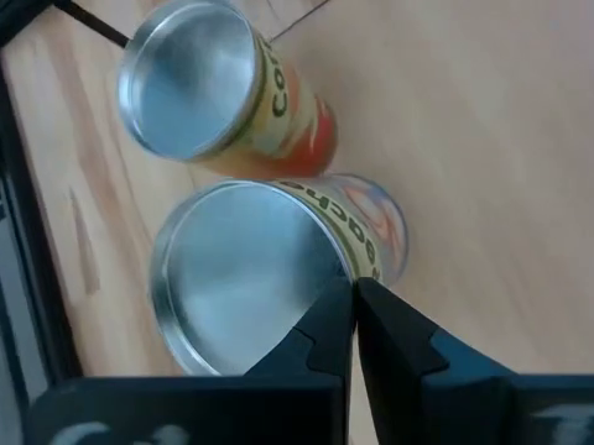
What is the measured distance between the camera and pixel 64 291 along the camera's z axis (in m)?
0.377

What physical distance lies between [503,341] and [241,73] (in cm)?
17.4

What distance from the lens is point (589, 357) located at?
0.585 feet

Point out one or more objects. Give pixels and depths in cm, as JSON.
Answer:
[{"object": "tilted can", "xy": [269, 267], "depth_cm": 11.8}]

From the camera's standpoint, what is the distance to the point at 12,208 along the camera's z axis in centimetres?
39.5

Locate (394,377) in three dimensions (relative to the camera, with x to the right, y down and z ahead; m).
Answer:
(0.018, 0.028, 0.071)

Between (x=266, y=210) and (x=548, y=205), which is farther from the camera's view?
(x=548, y=205)

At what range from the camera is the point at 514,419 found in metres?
0.036

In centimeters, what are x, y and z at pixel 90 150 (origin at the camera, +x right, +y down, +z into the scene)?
(-18.9, -6.7, 37.7)

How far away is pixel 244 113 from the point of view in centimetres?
14.8

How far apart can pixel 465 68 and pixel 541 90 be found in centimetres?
3.9

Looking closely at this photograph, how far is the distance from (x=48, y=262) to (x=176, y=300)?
1.056ft

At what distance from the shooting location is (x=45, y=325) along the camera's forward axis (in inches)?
14.30

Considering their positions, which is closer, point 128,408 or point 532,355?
point 128,408

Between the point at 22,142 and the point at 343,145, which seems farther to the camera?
the point at 22,142

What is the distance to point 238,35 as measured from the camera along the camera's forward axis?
14.9 cm

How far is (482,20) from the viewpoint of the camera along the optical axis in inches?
8.19

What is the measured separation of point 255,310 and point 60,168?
35.4 cm
